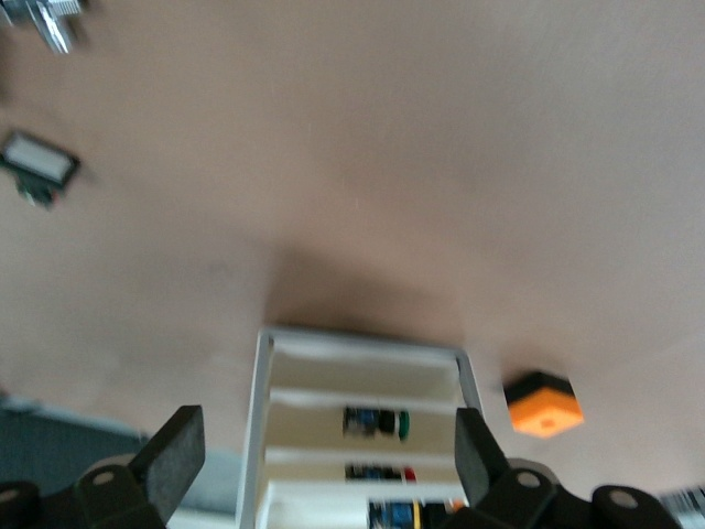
distant one of point (518, 39), the cabinet near (364, 380): cabinet near (364, 380)
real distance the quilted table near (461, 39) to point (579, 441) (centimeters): no quilted table in view
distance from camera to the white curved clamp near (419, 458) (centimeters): not in frame
